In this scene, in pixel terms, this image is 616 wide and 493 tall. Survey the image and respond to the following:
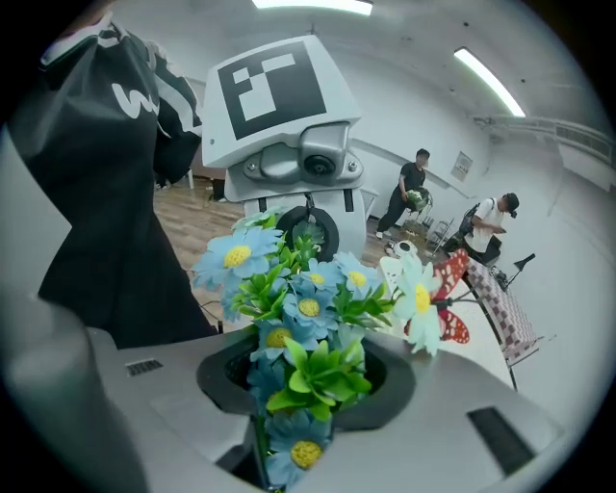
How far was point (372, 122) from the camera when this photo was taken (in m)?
1.894

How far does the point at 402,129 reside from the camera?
183.6 cm

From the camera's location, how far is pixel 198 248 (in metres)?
1.405

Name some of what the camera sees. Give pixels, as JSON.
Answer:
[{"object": "red butterfly", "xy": [449, 272]}]
